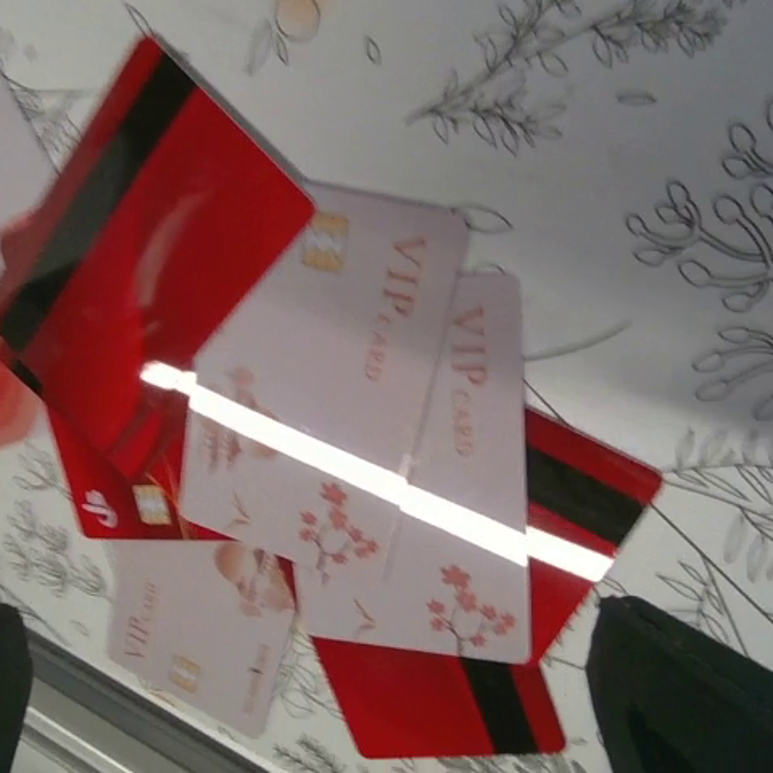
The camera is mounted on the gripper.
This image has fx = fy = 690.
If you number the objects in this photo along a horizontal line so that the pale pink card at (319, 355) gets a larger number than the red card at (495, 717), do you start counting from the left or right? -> Right.
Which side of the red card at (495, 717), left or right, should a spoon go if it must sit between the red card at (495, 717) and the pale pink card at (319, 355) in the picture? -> Left.
